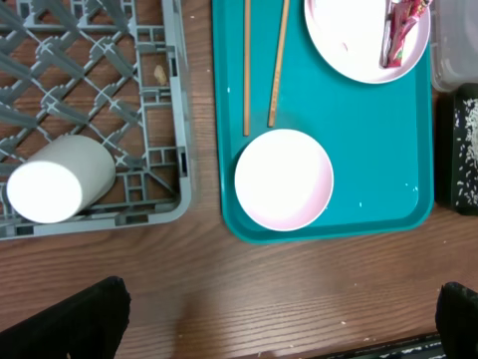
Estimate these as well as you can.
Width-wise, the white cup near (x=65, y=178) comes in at 2.5 inches.
